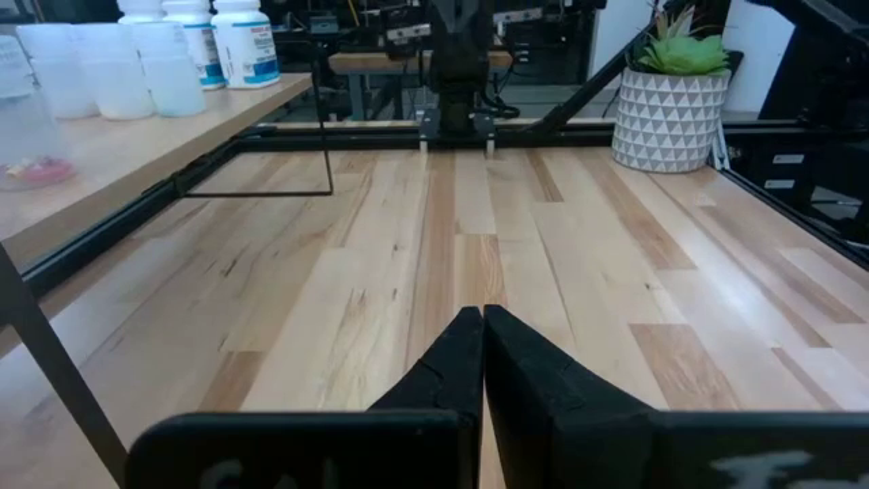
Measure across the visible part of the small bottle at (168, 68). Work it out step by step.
Real size: about 3.4 cm
Opposite edges: (145, 76), (192, 61)
Size in the image = sqrt((192 - 145)^2 + (76 - 61)^2) = 49 px
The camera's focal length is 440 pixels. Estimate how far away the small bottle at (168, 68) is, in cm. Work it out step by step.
Distance = focal length * real size / size in the image = 440 * 3.4 / 49 = 30.5 cm
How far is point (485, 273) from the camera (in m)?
0.398
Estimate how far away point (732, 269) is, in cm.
39.1
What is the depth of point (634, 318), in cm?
33.7
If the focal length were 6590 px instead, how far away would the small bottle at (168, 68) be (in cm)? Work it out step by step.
Distance = focal length * real size / size in the image = 6590 * 3.4 / 49 = 457.3 cm
